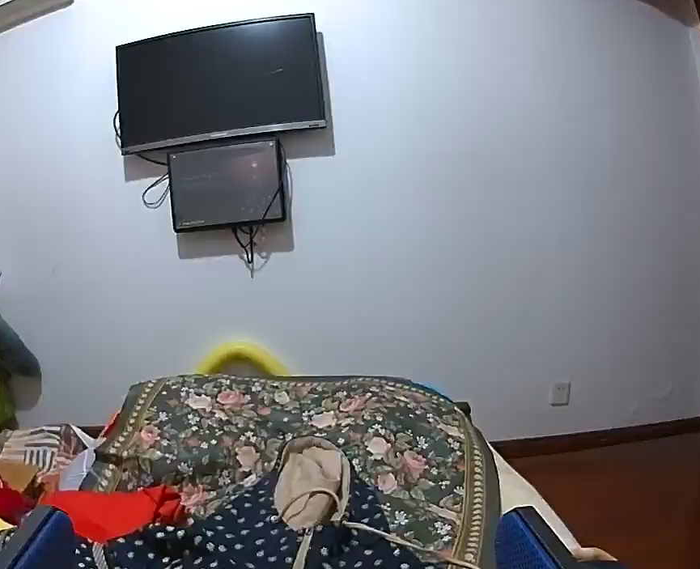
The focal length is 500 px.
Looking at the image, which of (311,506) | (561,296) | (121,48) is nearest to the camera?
(311,506)

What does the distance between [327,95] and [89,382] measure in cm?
142.4

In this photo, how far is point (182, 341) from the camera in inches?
69.77

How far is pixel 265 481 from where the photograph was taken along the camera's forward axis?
2.306ft

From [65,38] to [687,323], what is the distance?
9.339 feet

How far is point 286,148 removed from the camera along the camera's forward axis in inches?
67.49

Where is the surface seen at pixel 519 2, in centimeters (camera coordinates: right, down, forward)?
(69.7, -113.9, 168.9)

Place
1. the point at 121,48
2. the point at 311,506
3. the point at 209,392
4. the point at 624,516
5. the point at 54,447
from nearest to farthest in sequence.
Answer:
the point at 311,506 < the point at 209,392 < the point at 54,447 < the point at 624,516 < the point at 121,48

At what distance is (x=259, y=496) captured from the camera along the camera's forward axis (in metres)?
0.66

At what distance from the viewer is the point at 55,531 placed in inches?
3.20

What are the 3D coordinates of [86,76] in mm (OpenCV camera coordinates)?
(-971, -858, 1639)

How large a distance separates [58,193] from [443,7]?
1.63 m

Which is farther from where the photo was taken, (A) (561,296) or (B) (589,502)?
(A) (561,296)

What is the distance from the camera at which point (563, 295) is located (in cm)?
181.9

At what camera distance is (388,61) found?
66.79 inches

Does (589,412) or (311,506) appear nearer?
(311,506)

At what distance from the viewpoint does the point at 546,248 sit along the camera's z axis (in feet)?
5.89

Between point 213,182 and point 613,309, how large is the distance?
159.5 cm

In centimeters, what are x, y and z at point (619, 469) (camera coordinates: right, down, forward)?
(110.6, 67.2, 169.6)

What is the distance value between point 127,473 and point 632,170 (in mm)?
2020

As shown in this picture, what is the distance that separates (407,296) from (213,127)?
0.90 metres

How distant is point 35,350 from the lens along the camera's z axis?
5.708 ft

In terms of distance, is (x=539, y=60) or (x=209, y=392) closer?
(x=209, y=392)
